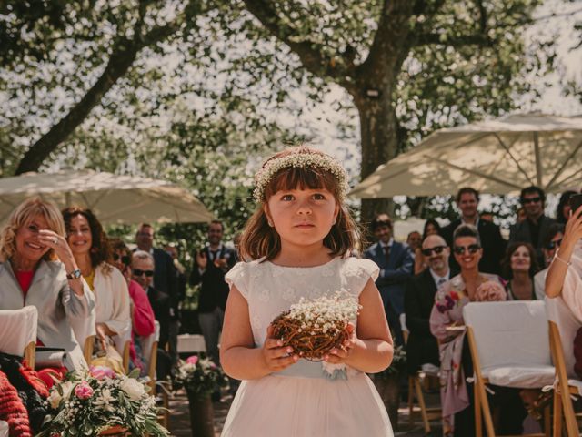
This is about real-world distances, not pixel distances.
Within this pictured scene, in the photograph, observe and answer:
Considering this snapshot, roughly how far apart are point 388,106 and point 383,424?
10991mm

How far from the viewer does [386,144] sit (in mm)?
14312

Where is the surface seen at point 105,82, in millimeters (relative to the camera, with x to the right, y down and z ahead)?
(-3533, -2583, 18812)

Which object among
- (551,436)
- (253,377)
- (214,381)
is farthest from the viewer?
(214,381)

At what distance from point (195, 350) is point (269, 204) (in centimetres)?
1236

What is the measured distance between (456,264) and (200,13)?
267 inches

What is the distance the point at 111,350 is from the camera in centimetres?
757

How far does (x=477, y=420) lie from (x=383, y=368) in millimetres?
4312

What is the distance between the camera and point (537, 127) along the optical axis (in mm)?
9820

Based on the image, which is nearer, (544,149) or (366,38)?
(544,149)

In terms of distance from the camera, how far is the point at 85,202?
14.2 meters

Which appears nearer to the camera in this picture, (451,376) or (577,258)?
(577,258)

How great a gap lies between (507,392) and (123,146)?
55.6ft

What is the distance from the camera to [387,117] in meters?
14.2

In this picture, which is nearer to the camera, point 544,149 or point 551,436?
point 551,436

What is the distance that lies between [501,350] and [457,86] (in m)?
10.9

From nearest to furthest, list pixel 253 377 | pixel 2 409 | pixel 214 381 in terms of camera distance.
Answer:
pixel 253 377 < pixel 2 409 < pixel 214 381

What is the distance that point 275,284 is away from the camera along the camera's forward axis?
3.59 meters

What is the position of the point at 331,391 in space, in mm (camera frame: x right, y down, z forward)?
(143, 613, 3502)

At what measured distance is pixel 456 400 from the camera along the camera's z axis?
25.9 ft

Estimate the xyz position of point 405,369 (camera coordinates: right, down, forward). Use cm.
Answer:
(103, 136, 892)

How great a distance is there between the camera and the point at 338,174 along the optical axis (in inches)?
144

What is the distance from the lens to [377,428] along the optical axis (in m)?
3.52
